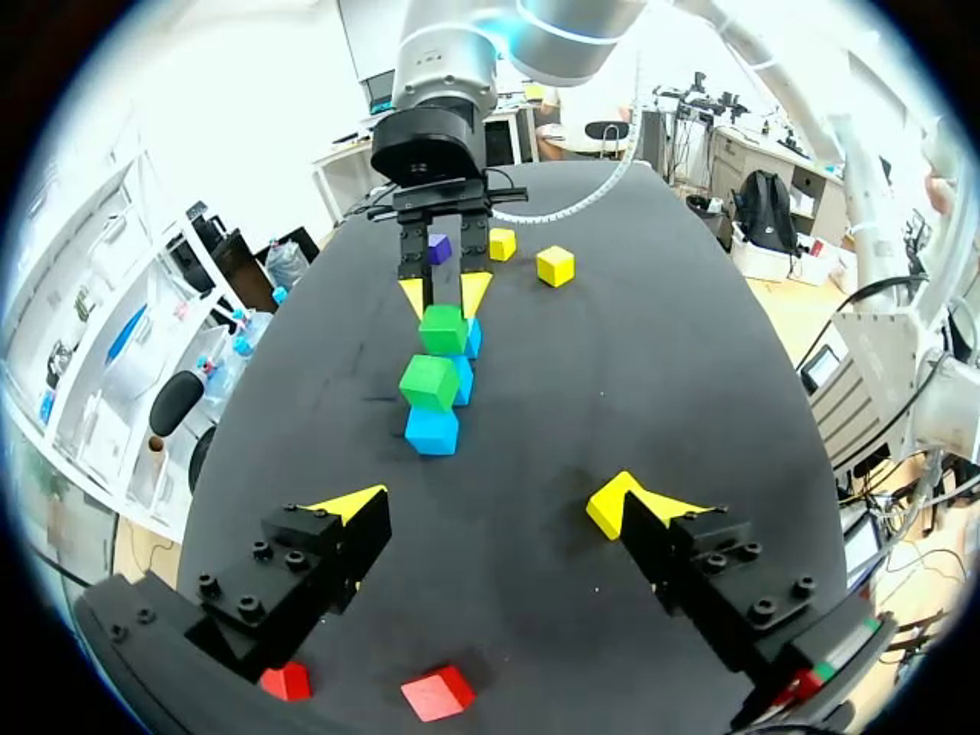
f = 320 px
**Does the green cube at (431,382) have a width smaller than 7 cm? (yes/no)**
yes

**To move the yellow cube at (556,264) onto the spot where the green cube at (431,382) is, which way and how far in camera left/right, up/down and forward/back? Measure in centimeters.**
left by 10.4 cm, then down by 12.0 cm, then back by 10.8 cm

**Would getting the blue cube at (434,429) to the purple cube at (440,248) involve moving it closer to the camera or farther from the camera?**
farther

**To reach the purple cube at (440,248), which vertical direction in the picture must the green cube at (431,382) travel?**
up

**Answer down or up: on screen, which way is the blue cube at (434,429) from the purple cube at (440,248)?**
down

